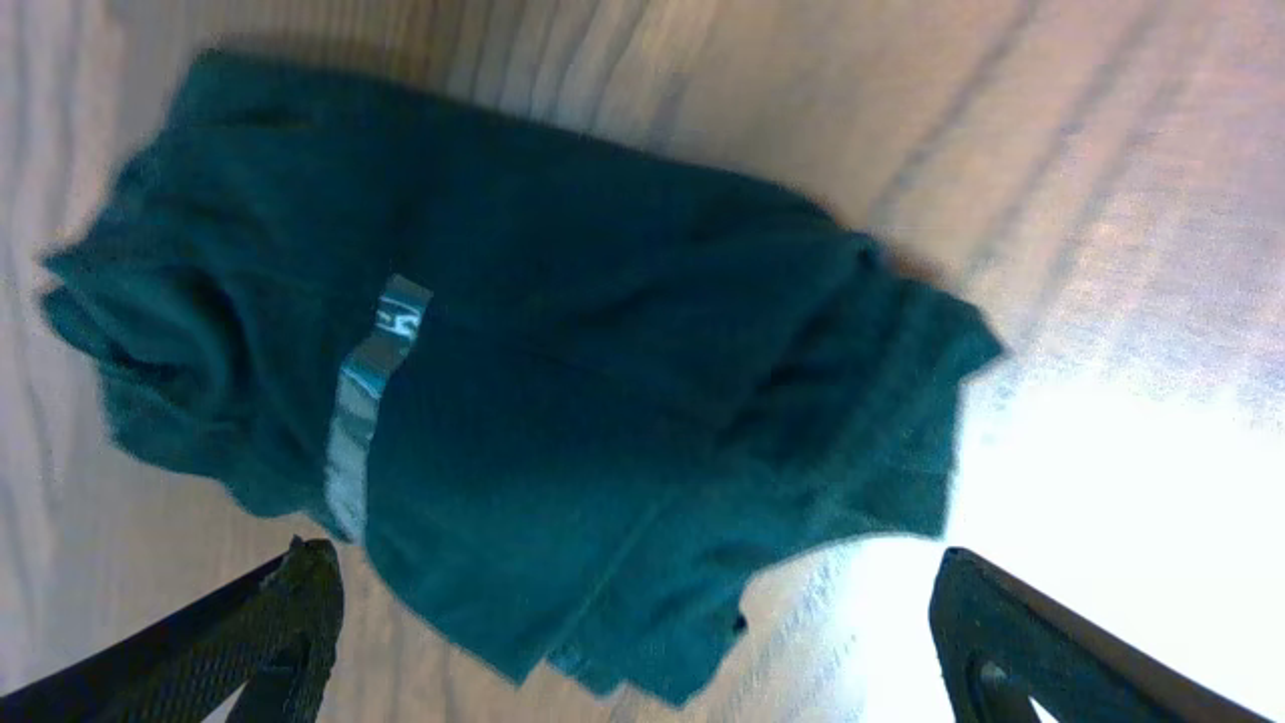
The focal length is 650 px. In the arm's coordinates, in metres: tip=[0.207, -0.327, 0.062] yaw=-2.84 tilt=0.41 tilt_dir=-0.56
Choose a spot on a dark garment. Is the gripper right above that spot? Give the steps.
Dark garment: pixel (521, 402)
Where the gripper would land: (695, 497)
Error right in the picture ≈ -0.038 m
Error up in the picture ≈ 0.019 m
Picture right, in the arm's axes = (cos(yaw), sin(yaw)) = (cos(-2.84), sin(-2.84)) = (-0.955, -0.297)
Picture up, in the arm's axes = (-sin(yaw), cos(yaw)) = (0.297, -0.955)
Move = error right × picture right + error up × picture up = -0.038 × (-0.955, -0.297) + 0.019 × (0.297, -0.955) = (0.042, -0.007) m
Goal = tip + move = (0.207, -0.327) + (0.042, -0.007) = (0.249, -0.334) m
Distance to move = √(0.042² + (-0.007)²) = 0.043 m
Lined up (within 0.02 m)? 0.043 ≥ 0.02, so no
